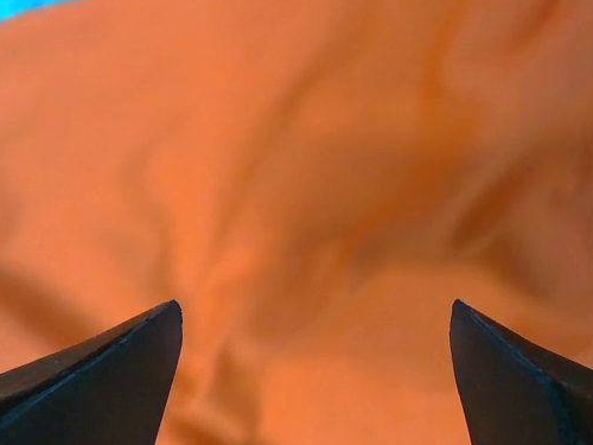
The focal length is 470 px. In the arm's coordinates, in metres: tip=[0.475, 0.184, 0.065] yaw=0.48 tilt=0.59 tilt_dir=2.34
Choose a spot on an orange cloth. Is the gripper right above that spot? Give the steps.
Orange cloth: pixel (316, 158)
Spot straight below the gripper: (336, 271)
Offset right in the picture ≈ -0.007 m
Offset up in the picture ≈ 0.044 m
Picture right, in the arm's axes = (cos(yaw), sin(yaw)) = (cos(0.48), sin(0.48)) = (0.887, 0.462)
Picture up, in the arm's axes = (-sin(yaw), cos(yaw)) = (-0.462, 0.887)
Move = offset right × picture right + offset up × picture up = -0.007 × (0.887, 0.462) + 0.044 × (-0.462, 0.887) = (-0.027, 0.036) m
Goal = tip + move = (0.475, 0.184) + (-0.027, 0.036) = (0.448, 0.220) m
Length of the move = √((-0.027)² + 0.036²) = 0.045 m
Lined up (within 0.02 m)? 0.045 ≥ 0.02, so no
